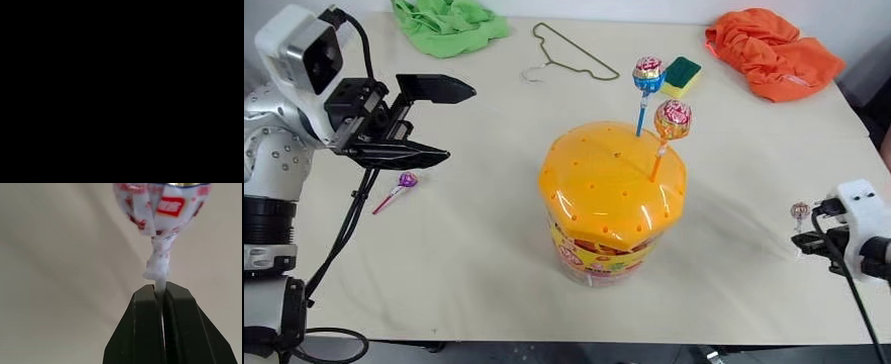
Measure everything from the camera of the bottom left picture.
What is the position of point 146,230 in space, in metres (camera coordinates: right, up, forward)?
(0.009, 0.014, 0.081)

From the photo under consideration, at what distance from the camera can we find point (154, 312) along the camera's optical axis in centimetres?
7.3

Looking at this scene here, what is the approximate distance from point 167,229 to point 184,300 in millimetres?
24

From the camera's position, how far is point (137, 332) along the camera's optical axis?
2.62 inches

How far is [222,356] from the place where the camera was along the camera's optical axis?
0.061m

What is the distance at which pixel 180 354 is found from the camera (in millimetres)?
61

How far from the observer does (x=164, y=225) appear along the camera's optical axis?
79mm

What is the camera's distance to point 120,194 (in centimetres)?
7.8

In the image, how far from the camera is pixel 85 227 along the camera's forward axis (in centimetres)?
12.2

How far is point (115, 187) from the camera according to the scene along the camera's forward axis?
80 mm

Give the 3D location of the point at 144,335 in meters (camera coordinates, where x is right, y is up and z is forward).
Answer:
(0.006, -0.016, 0.065)

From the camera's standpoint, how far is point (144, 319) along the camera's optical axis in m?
0.070

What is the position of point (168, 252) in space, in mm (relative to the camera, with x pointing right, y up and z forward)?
(17, 8, 89)
